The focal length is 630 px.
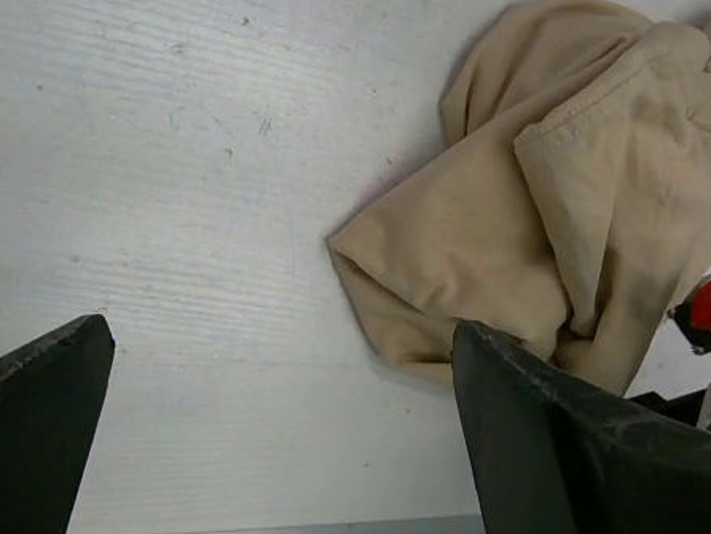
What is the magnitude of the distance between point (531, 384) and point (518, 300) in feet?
0.678

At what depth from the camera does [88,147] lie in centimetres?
24.2

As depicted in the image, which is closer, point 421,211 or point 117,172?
point 117,172

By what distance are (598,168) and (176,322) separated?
19.7 cm

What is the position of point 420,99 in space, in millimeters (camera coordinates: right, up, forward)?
(31, 82, 309)

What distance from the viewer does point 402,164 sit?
31.3cm

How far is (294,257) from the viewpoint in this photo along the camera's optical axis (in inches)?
11.69

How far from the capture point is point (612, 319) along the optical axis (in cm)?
31.1

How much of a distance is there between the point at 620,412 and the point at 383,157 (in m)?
0.227

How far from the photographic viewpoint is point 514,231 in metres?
0.301

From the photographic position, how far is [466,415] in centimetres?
14.1

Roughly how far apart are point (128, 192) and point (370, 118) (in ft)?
0.387

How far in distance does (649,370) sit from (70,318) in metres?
0.377

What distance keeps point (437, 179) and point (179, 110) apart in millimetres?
120

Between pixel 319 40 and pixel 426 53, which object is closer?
pixel 319 40

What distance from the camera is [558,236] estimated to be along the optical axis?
0.951 ft

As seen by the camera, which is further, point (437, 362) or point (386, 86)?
point (437, 362)

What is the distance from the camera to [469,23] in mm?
312

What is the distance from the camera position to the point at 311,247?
0.300 meters

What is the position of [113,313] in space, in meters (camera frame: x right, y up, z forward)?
(-0.104, -0.020, 0.263)

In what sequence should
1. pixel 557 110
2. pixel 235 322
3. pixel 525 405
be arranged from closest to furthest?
pixel 525 405, pixel 557 110, pixel 235 322

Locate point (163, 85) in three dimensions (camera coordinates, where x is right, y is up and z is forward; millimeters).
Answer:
(-79, 75, 250)

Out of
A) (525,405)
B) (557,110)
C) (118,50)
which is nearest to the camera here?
(525,405)
